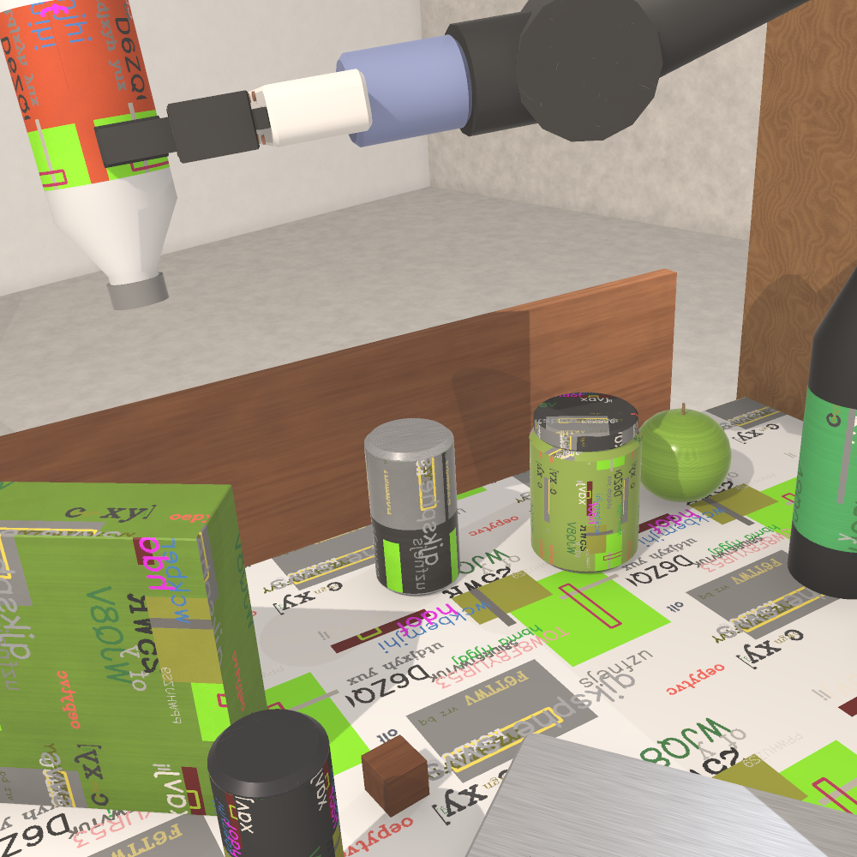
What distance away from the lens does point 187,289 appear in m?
3.669

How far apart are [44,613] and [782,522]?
578mm

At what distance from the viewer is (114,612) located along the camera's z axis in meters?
0.520

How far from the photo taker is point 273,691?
0.673 metres

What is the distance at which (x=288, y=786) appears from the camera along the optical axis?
1.371 ft

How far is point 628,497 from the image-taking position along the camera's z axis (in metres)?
0.753

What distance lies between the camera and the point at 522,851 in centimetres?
52.8

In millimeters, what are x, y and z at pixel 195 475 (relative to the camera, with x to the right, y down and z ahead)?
(-210, 42, 908)

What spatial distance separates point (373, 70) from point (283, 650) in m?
0.400

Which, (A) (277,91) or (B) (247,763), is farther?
(A) (277,91)

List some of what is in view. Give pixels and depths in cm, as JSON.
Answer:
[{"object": "bottle", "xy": [62, 107], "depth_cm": 47.7}, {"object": "cube", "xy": [395, 775], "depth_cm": 56.1}]

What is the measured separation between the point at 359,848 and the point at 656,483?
412mm

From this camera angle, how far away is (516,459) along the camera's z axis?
1099mm

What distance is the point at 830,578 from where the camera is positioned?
0.727 meters

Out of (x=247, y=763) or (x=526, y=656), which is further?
(x=526, y=656)

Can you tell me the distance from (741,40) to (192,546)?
3.624 m

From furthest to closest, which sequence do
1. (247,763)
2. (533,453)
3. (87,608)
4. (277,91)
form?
1. (533,453)
2. (87,608)
3. (277,91)
4. (247,763)

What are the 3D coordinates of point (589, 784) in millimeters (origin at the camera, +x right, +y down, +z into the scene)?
(91, 201, 567)
